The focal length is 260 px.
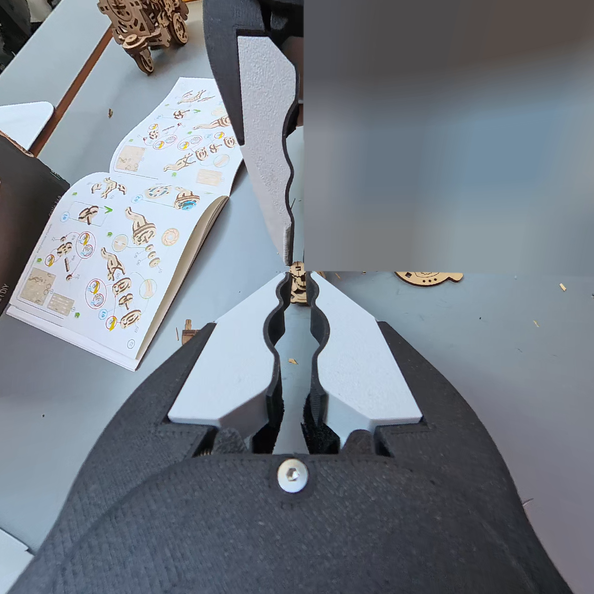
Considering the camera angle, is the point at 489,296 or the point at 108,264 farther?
the point at 108,264

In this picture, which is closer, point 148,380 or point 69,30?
point 148,380

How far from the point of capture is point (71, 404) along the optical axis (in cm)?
17.8

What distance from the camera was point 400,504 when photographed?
0.046 metres

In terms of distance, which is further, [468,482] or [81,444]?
[81,444]

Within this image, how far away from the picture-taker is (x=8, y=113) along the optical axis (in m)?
0.339

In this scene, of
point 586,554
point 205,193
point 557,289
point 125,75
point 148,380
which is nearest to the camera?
point 148,380

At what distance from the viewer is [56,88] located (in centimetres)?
35.1

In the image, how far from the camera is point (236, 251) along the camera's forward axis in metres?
0.201

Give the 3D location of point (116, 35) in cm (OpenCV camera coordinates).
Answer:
(-21.4, -31.2, 30.9)

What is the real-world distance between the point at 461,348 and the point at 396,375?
0.100 m

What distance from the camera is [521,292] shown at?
6.02 inches

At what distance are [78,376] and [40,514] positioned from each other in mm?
78

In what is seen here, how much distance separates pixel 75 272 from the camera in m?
0.210

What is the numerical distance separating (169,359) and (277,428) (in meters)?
0.093

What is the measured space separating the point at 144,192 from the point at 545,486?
32.1 cm

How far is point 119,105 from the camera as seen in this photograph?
0.308 m

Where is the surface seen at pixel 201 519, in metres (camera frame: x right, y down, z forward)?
(-0.016, 0.039, 0.045)

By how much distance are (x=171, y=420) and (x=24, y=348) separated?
0.739 feet

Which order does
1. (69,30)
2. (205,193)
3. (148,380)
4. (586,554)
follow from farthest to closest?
(69,30) > (205,193) > (586,554) > (148,380)

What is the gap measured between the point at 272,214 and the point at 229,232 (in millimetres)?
85

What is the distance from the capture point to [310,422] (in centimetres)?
14.8

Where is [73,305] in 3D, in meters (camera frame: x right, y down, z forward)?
(-0.174, 0.006, 0.203)
